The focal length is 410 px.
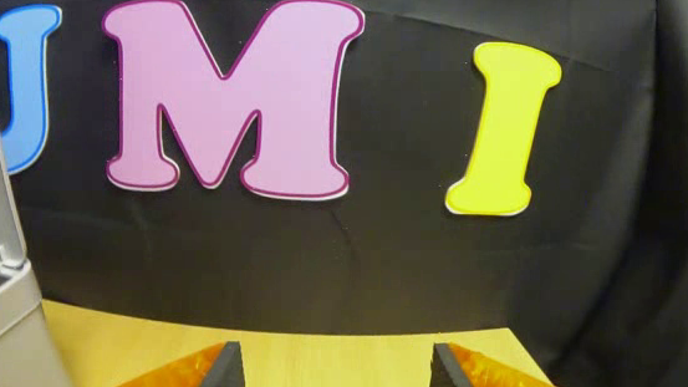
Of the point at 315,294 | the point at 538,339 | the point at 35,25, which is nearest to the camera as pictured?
the point at 35,25

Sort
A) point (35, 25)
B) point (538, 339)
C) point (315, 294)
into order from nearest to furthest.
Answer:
point (35, 25)
point (315, 294)
point (538, 339)

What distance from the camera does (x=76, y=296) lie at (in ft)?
1.901

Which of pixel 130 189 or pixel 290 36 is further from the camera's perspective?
pixel 130 189

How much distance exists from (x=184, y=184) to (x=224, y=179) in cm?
5.7

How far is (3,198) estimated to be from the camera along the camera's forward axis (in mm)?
260

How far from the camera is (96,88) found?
42.7 cm

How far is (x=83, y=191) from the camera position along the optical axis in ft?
1.584

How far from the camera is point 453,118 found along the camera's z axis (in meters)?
0.506

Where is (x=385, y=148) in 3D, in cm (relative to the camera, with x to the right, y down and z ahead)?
(5.4, -6.6, 51.1)

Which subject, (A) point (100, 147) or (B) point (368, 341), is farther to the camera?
(B) point (368, 341)

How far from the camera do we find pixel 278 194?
51.7 centimetres

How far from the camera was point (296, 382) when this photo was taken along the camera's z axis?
0.535 m

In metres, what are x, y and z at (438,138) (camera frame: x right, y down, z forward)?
(0.127, -0.083, 0.514)

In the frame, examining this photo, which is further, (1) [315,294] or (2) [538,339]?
(2) [538,339]

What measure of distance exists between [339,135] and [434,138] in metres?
0.129

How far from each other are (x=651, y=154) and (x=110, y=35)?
0.903 m

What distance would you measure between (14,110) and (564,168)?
84.5cm

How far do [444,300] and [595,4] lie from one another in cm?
62.3

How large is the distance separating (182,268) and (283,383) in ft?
0.836

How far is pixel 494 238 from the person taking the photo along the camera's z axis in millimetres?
591

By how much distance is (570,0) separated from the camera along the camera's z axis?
1.517 ft

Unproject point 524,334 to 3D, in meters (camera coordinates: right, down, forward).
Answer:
(0.372, 0.325, 0.699)
